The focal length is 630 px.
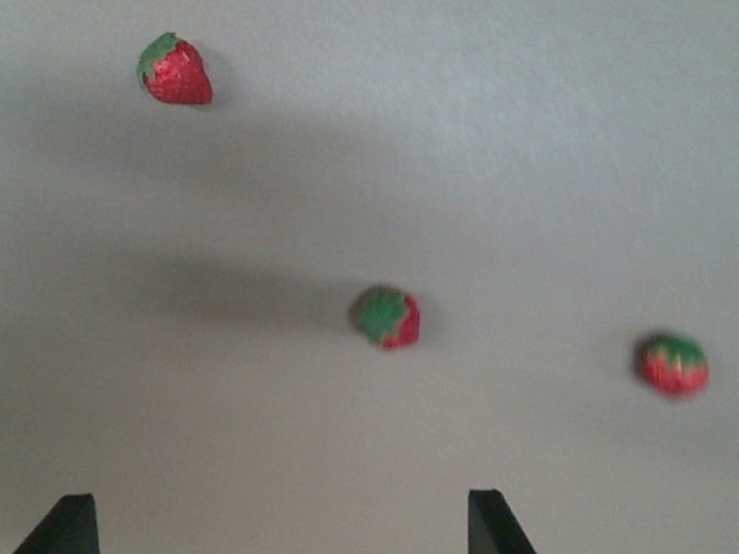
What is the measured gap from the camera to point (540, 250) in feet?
1.13

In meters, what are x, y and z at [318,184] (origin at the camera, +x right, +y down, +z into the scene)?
(-0.027, -0.048, 0.329)

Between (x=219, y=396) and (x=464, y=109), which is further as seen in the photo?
(x=219, y=396)

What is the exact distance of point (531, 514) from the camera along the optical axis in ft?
1.27

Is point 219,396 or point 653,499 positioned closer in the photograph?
point 219,396

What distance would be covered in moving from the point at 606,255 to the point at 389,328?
0.12m

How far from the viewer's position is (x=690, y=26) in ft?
1.04

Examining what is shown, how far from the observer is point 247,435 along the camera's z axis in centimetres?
36.5

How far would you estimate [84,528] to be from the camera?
138 mm

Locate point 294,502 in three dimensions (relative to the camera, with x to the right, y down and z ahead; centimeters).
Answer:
(-4.5, 13.6, 37.8)

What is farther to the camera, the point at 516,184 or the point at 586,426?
the point at 586,426

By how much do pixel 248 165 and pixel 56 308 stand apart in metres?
0.14

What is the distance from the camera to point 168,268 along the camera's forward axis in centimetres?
33.6

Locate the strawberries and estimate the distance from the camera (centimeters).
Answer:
(384, 318), 33.5 centimeters

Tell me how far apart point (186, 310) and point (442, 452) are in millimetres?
169

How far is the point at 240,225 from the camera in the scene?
0.33 m

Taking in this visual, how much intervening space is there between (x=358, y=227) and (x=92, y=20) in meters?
0.17

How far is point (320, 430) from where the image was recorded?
1.201 feet
